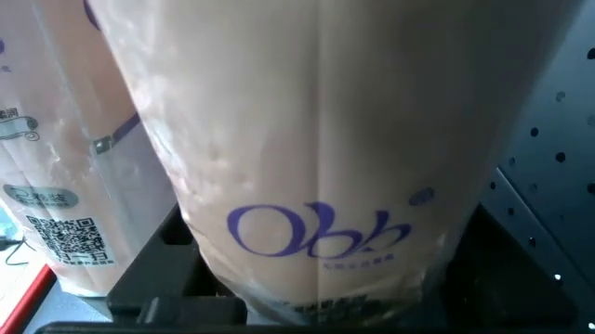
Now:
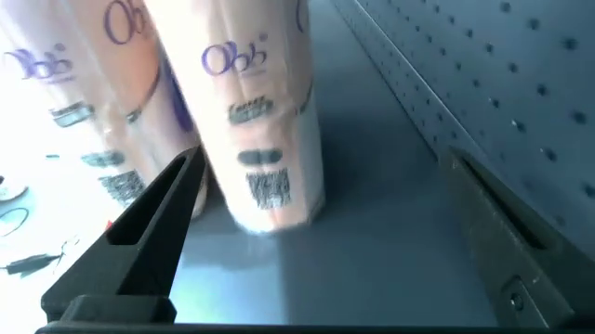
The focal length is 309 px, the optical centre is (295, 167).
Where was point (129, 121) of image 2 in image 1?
[97, 150]
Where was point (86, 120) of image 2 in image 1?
[21, 138]
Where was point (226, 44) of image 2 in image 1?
moved
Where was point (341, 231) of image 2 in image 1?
out of view
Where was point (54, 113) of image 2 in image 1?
out of view
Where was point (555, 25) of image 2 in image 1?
out of view
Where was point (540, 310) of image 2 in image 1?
on the gripper
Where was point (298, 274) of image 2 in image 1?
out of view
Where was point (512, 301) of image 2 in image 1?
on the gripper
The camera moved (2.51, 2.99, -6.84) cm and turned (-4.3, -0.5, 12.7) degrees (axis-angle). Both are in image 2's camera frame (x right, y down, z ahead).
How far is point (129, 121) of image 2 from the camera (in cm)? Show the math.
In image 1: (97, 150)
Lens distortion: small
With the camera's turn undone = (97, 150) rotated by (4.3, 0.5, -12.7) degrees = (99, 171)
Parallax in y = 171 - 121 = 50 px
Pixels from centre = 171 - 167 = 4 px
Depth = (focal length · move down - pixels from centre · move ahead) / parallax = (309 · 2.99 - 4 · (-6.84)) / 50 = (923.91 - (-27.36)) / 50 = 951.27 / 50 = 19.0 cm
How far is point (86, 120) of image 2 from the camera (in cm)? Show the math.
In image 1: (21, 138)
Lens distortion: small
With the camera's turn undone = (21, 138) rotated by (4.3, 0.5, -12.7) degrees = (23, 176)
Parallax in x = 23 - 86 = -63 px
Pixels from centre = 23 - 295 = -272 px
Depth = (focal length · move right - pixels from centre · move ahead) / parallax = (309 · 2.51 - (-272) · (-6.84)) / (-63) = (775.59 - 1860.48) / (-63) = -1084.89 / (-63) = 17.2 cm
